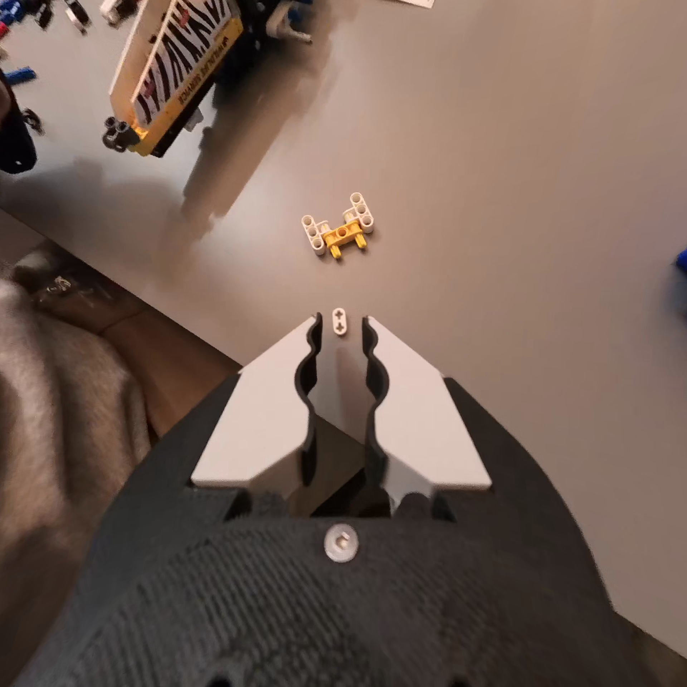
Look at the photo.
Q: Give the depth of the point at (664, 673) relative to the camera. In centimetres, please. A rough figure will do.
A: approximately 13 centimetres
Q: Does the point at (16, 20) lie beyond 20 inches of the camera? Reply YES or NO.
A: NO
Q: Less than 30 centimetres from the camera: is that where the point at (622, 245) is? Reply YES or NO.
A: YES
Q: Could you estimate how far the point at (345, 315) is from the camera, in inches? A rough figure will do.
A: approximately 7 inches
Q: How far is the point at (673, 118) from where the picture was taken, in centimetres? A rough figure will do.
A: approximately 16 centimetres
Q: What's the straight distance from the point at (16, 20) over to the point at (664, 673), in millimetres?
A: approximately 590 millimetres
